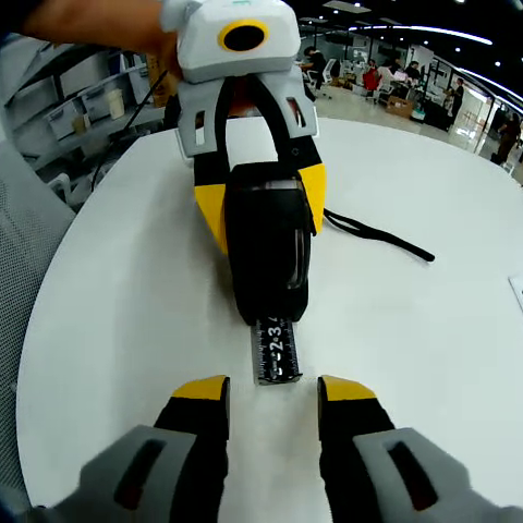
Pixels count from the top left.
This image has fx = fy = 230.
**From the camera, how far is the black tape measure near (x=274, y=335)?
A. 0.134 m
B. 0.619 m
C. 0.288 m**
A

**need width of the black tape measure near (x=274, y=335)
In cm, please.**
2.2 cm

